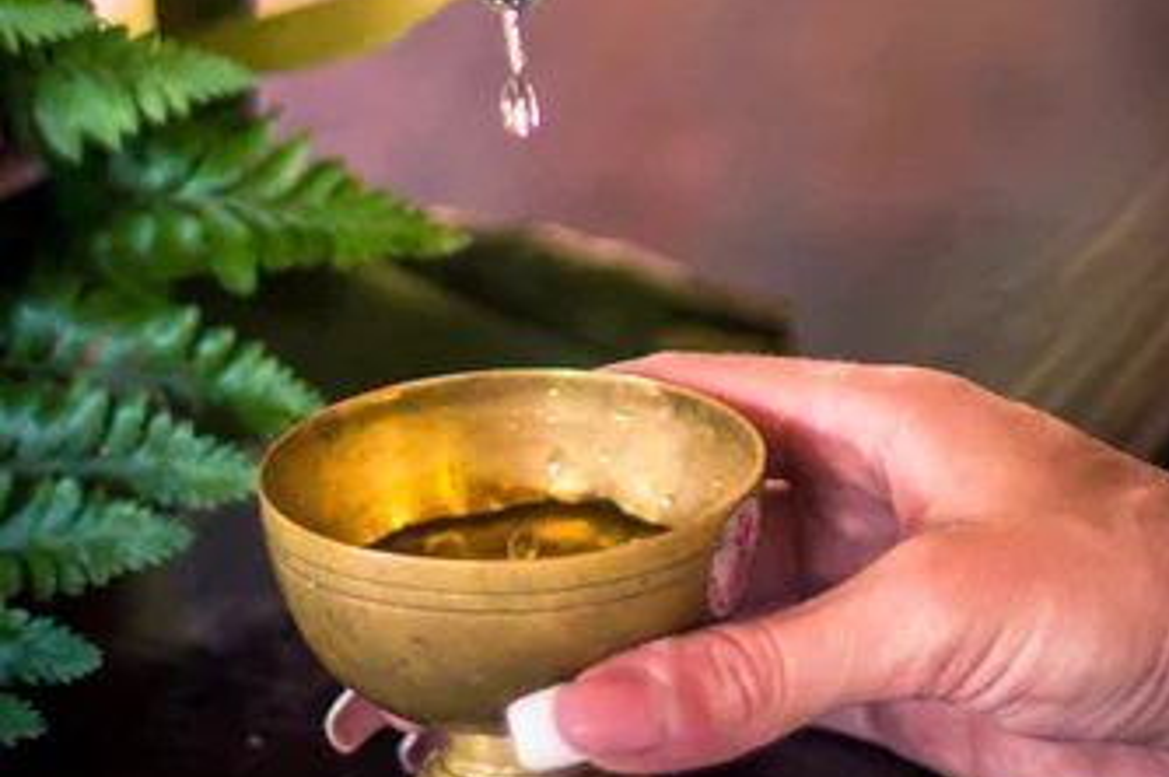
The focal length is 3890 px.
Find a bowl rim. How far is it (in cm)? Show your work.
Pixel: (519, 568)
Opposite edges: (264, 512), (761, 488)
Apparent span = √((761 - 264)² + (512 - 488)²) = 498 px
True span ≈ 7.1 cm
Distance = focal length · true span / apparent span = 3890 · 7.1 / 498 = 55.5 cm
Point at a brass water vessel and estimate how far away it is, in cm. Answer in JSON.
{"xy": [505, 603], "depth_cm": 55.2}
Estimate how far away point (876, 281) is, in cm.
80.6
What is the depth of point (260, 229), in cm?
66.4
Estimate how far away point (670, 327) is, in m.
0.756
